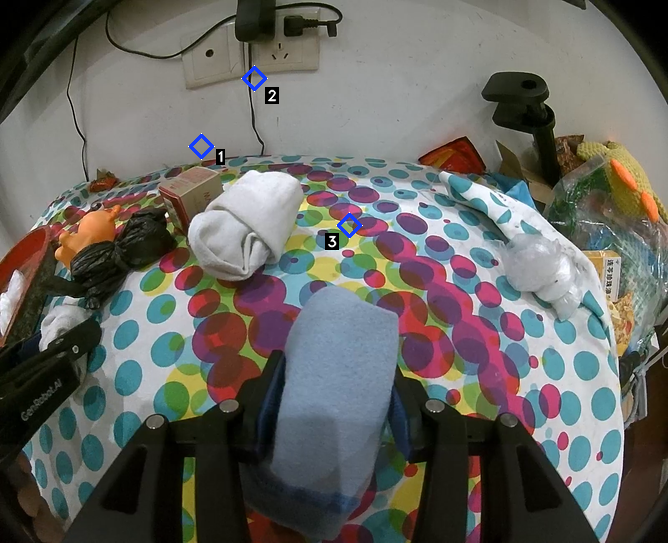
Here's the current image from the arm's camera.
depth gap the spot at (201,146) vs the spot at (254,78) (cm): 7
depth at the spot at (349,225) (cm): 20
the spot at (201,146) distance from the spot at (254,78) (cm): 12
